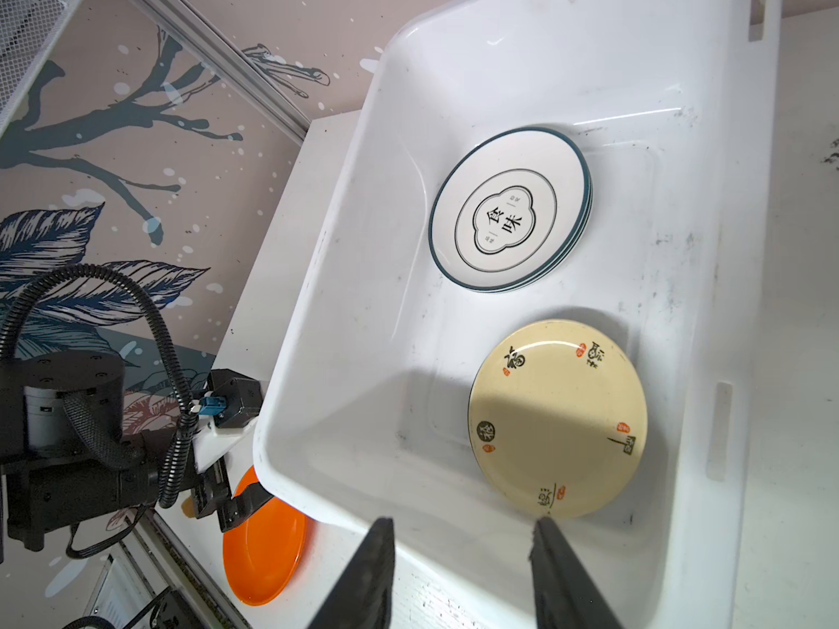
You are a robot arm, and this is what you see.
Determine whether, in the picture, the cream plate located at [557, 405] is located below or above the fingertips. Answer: The cream plate located at [557, 405] appears above the fingertips in the picture.
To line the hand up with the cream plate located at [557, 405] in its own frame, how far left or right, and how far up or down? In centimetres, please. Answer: To center the cream plate located at [557, 405] on the tool axis, the gripper moves 8.5 cm right and 11.5 cm down.
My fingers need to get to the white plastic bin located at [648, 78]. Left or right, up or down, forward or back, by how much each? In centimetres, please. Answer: It's 17.5 cm right, 12.3 cm up and 33.3 cm forward.
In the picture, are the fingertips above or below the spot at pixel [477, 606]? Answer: The fingertips appear above the spot at pixel [477, 606] in the picture.
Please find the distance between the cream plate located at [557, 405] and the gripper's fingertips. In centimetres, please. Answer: Something like 24.0 cm.
